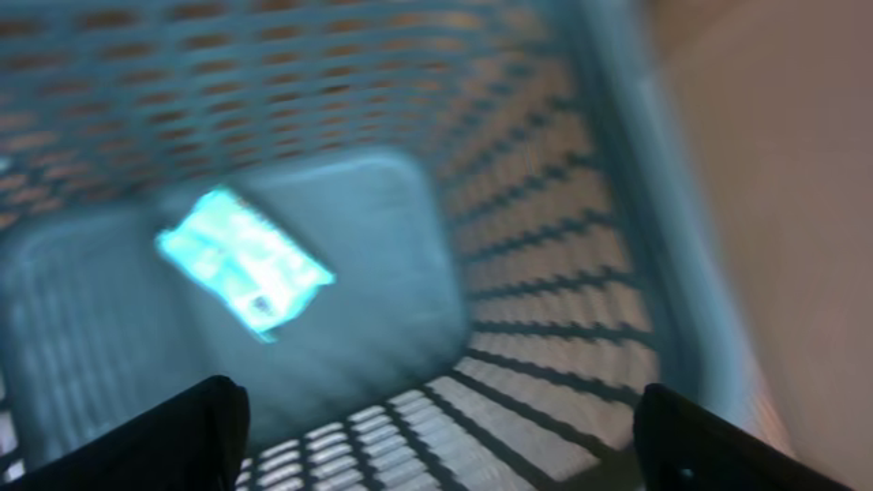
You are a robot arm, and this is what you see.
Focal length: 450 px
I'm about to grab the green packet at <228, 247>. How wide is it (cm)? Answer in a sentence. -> The true width of the green packet at <228, 247> is 7.1 cm.
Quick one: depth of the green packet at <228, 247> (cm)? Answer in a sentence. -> From the viewpoint of this photo, the green packet at <228, 247> is 35.1 cm away.
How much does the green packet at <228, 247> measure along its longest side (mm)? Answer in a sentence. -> The object referred to as the green packet at <228, 247> is roughly 118 mm long.
